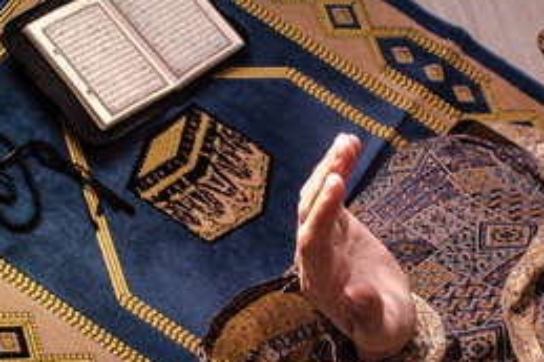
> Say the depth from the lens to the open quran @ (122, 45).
roughly 1.415 m
